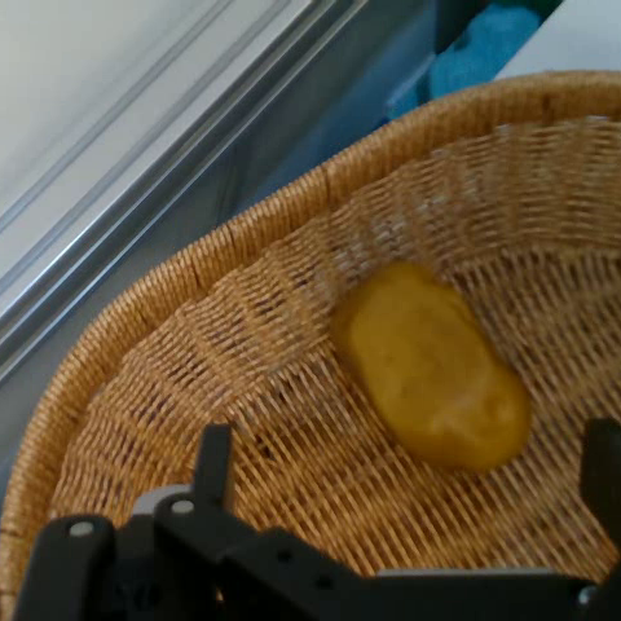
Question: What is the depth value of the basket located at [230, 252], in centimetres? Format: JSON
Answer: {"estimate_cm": 31.8}

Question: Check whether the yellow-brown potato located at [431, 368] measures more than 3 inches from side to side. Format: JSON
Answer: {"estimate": false}

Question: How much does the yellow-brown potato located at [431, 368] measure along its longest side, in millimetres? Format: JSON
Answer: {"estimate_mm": 92}

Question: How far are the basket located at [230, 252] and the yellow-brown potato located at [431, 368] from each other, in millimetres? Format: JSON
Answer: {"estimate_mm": 93}

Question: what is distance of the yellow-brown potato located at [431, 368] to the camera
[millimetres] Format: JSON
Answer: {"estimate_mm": 312}

